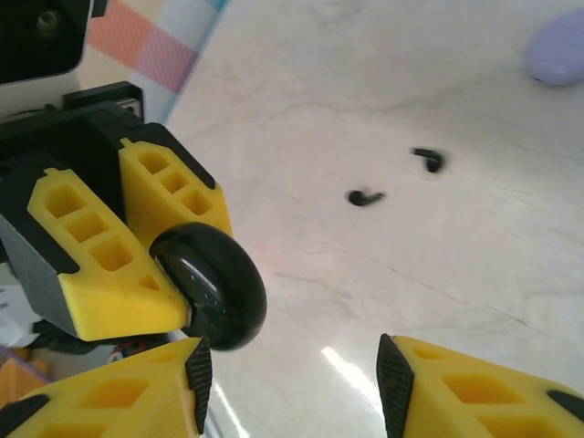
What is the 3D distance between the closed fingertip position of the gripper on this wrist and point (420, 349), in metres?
0.03

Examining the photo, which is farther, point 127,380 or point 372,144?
point 372,144

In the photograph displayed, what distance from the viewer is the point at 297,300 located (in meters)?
0.36

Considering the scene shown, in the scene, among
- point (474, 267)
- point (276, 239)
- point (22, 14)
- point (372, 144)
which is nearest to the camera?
point (22, 14)

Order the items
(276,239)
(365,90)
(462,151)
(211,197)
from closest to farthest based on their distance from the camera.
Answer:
(211,197)
(462,151)
(365,90)
(276,239)

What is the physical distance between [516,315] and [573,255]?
5.1 centimetres

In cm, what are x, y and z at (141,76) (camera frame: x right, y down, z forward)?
(-27.1, -26.7, 66.1)

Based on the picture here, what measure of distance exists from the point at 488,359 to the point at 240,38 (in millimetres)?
541

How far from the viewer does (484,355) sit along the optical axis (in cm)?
23.9

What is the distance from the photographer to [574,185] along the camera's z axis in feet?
0.75

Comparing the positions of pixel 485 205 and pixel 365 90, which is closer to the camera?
pixel 485 205

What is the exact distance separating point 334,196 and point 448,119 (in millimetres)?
123

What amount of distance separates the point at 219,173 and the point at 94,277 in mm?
408

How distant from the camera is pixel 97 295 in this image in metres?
0.11

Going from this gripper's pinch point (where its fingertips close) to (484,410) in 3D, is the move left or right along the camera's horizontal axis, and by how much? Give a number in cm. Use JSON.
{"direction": "right", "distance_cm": 3.0}

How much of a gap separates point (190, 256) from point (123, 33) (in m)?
0.65

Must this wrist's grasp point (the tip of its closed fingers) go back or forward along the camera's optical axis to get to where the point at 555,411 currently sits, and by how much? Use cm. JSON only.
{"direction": "back", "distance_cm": 3.7}

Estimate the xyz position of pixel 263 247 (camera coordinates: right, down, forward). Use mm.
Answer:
(-28, 31, 408)

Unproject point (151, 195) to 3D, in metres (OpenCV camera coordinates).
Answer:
(-0.051, -0.009, 0.135)

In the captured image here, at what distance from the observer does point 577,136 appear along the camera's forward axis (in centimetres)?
23.6

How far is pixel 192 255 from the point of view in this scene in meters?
0.11

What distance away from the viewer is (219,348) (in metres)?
0.12

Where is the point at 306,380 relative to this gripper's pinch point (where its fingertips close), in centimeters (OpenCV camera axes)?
(1.5, 11.2, 23.4)

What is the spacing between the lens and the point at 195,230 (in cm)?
11.6

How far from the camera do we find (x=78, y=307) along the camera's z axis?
0.365ft

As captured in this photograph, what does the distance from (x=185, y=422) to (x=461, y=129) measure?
0.963ft

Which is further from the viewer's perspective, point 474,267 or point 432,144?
point 432,144
